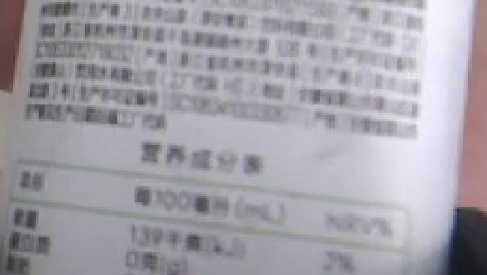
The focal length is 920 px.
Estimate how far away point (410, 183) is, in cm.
10.2
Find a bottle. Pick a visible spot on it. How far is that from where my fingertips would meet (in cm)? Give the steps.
Where the fingertips would meet: at (201, 267), depth ≈ 12.0 cm
Bottle: at (232, 183), depth ≈ 9.9 cm
Ahead = object depth - fingertip depth = 9.9 - 12.0 = -2.1 cm
Right of the fingertips ≈ 0.3 cm
Down from the fingertips ≈ -1.4 cm
Distance = √(ahead² + right² + down²) = √((-2.1)² + 0.3² + (-1.4)²) = 2.5 cm
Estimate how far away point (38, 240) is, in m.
0.103
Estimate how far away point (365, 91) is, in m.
0.101
